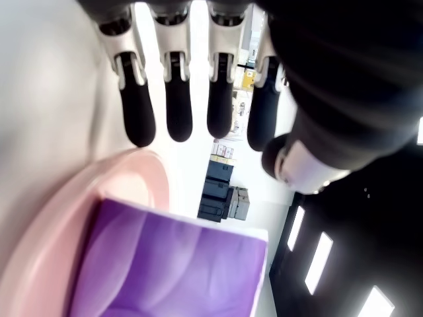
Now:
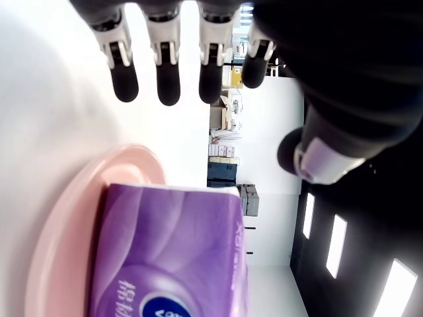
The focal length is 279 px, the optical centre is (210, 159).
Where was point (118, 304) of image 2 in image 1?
out of view
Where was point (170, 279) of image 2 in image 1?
out of view
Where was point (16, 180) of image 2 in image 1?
out of view
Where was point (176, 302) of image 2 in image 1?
out of view
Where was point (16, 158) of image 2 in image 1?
out of view
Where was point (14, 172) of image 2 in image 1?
out of view
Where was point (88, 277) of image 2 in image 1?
[66, 308]
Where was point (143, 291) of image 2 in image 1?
out of view
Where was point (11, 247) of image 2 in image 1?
out of view
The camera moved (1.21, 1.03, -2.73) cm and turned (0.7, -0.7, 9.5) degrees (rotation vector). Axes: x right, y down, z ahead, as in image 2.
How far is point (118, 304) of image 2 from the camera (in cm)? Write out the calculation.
In image 1: out of view, so can't triangulate
Depth ≈ 9.5 cm
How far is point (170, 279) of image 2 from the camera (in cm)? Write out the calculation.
In image 1: out of view, so can't triangulate
Depth ≈ 9.8 cm
